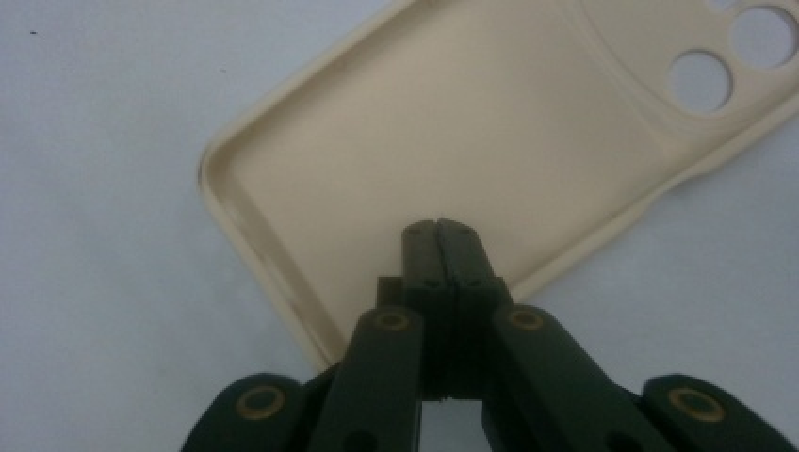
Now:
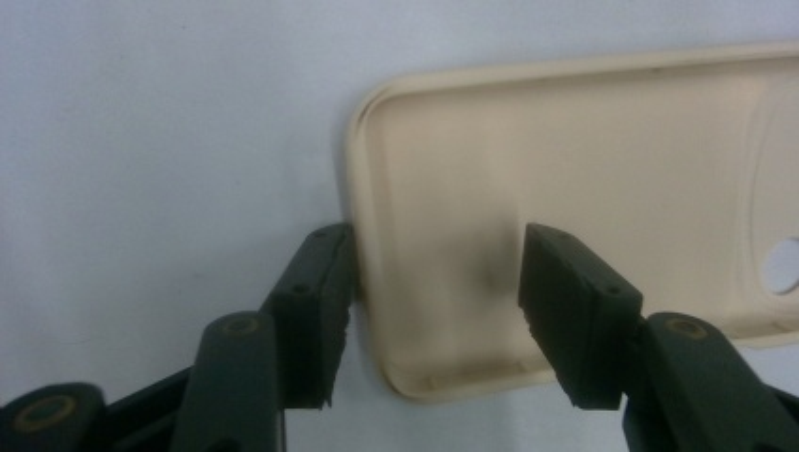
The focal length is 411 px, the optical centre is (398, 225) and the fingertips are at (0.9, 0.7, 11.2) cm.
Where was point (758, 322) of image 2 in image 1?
[709, 147]
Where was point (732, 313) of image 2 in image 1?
[672, 155]
